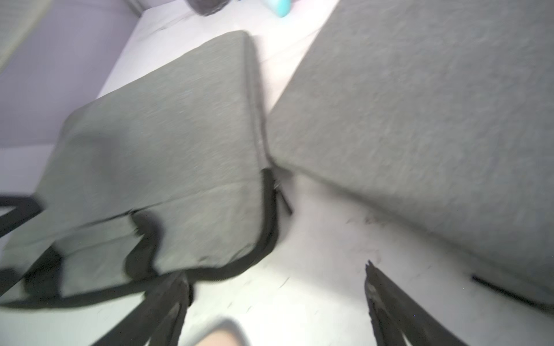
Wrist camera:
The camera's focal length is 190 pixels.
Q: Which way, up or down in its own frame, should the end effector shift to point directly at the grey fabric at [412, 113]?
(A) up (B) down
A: (A)
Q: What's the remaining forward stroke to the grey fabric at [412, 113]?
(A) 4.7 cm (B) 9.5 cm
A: (B)
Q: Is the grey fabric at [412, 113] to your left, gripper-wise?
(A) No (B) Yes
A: (A)
